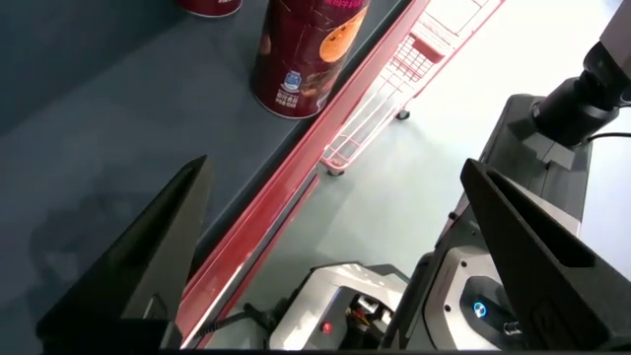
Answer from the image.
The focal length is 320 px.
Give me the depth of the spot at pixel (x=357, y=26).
8.1 inches
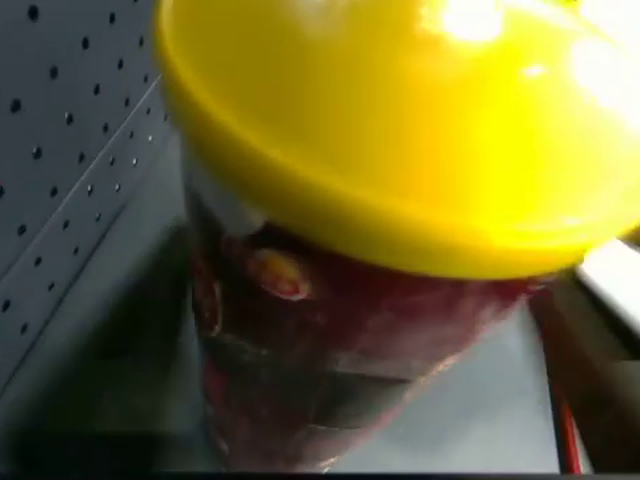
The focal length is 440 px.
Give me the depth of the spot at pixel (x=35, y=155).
7.6 inches
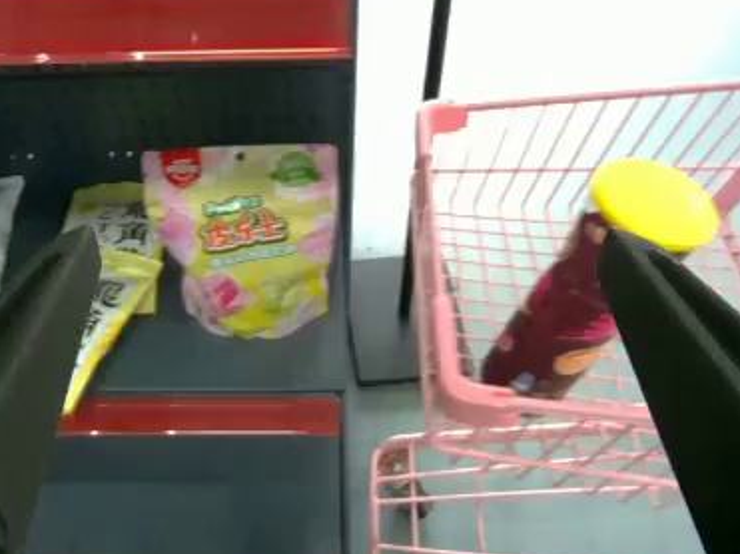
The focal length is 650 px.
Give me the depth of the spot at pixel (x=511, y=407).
14.7 inches
